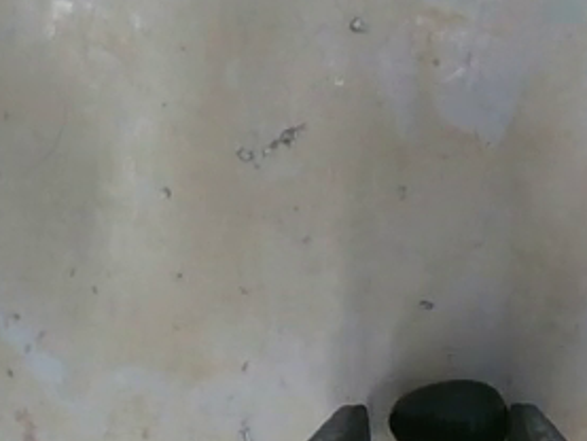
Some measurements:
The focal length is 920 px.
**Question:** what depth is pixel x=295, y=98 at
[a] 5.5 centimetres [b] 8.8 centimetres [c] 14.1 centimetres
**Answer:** [c] 14.1 centimetres

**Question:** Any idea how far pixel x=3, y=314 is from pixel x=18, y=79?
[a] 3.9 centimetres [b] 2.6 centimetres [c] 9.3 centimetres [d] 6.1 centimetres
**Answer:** [a] 3.9 centimetres

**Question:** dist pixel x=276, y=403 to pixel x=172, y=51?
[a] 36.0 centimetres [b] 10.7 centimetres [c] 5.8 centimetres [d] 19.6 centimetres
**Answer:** [c] 5.8 centimetres

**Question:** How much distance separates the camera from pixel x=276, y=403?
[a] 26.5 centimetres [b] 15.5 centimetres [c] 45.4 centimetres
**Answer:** [b] 15.5 centimetres

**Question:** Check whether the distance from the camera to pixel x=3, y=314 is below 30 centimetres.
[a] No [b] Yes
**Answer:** [b] Yes

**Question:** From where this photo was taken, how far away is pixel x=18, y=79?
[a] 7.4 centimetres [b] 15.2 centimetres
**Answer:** [b] 15.2 centimetres

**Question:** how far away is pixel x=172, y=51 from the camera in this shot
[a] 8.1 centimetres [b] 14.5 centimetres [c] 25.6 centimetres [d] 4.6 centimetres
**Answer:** [b] 14.5 centimetres

